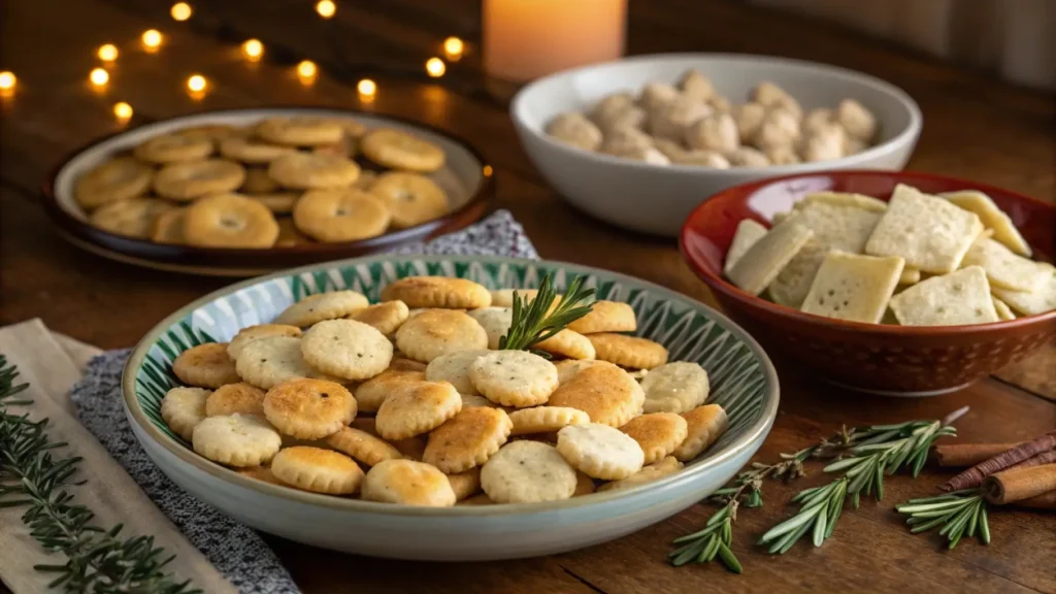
the rosemary sprig at (541,316) breadth (centimetres) = 2.5
the pale cracker at (924,231) breadth (centimetres) = 4.8
3D dist the brown rimmed plate at (253,262) to the round plate of crackers at (449,404) (centimetres) = 31.4
nearer the camera, the rosemary sprig at (541,316) or the brown rimmed plate at (253,262) = rosemary sprig
the brown rimmed plate at (253,262) estimated length (centimetres) = 26.1
the round plate of crackers at (449,404) len (centimetres) = 27.3
